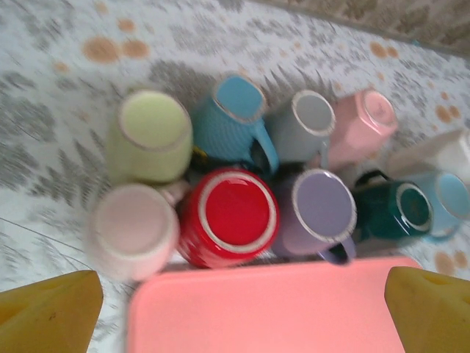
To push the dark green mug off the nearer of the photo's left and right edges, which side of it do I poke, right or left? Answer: left
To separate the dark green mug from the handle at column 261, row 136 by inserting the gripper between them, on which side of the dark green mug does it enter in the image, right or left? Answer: left
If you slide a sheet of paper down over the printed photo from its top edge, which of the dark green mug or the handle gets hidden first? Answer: the handle
